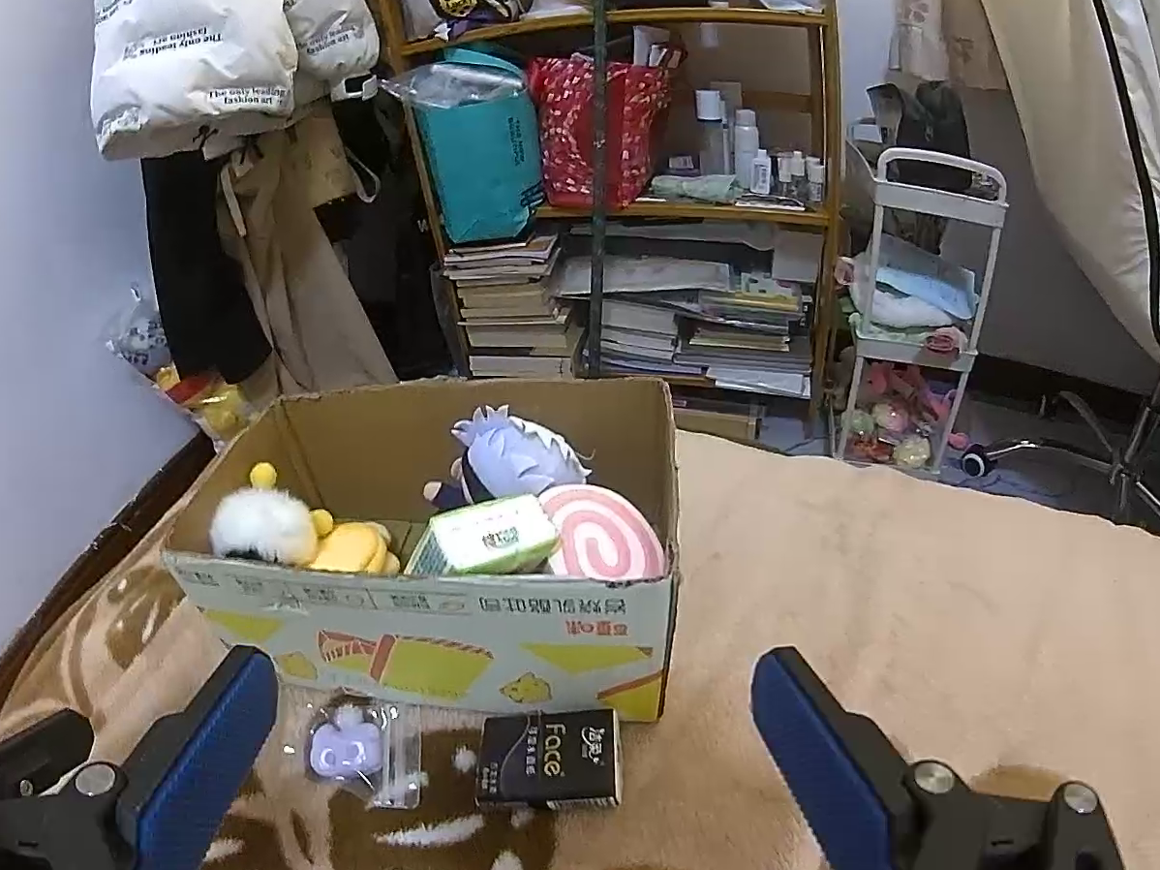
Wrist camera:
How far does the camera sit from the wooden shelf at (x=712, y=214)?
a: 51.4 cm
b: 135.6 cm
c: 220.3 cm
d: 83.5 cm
d: 83.5 cm
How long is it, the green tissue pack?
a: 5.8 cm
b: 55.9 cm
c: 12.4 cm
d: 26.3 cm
a: 5.8 cm
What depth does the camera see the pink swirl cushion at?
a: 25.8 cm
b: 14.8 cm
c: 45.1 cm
a: 25.8 cm
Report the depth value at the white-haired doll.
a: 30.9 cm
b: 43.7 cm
a: 30.9 cm
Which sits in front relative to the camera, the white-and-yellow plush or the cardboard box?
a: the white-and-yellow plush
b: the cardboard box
b: the cardboard box
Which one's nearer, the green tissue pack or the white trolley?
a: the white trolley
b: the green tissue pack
b: the green tissue pack
